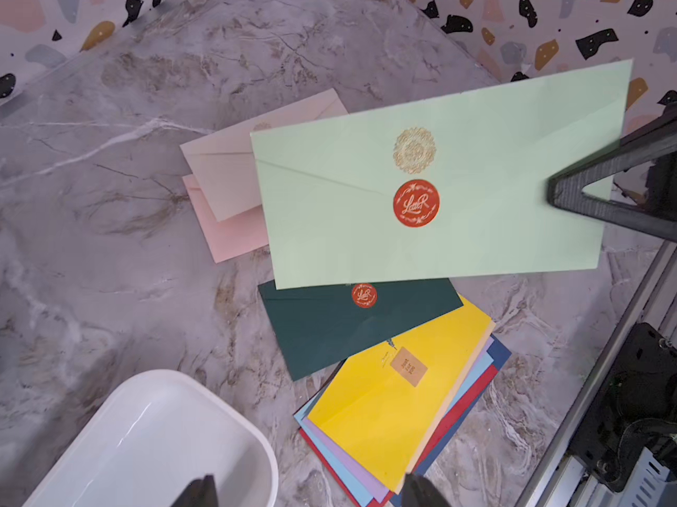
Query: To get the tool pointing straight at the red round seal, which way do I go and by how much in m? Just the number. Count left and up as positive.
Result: -0.069, +0.034
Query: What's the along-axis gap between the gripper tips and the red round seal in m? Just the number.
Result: 0.168
